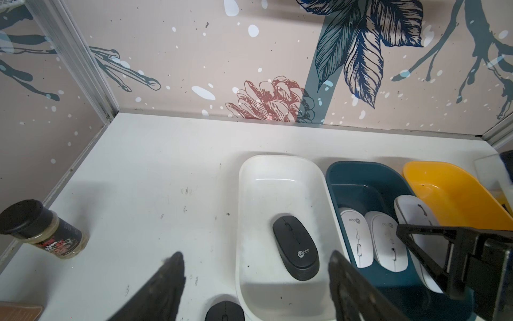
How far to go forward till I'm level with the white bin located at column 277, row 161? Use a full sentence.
Counting only the direction the gripper points, the white bin located at column 277, row 161 is ahead of the jaw tips by 0.265 metres.
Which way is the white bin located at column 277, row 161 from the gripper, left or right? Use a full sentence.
From the hand's current position, the white bin located at column 277, row 161 is to the right.
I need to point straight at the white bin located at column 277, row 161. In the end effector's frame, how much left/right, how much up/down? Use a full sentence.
In the gripper's frame, pointing the fingers straight at the white bin located at column 277, row 161 calls for a shift of 0.046 metres to the right and 0.087 metres down.
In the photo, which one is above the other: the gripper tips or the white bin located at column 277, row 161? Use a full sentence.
In the photo, the white bin located at column 277, row 161 is above the gripper tips.
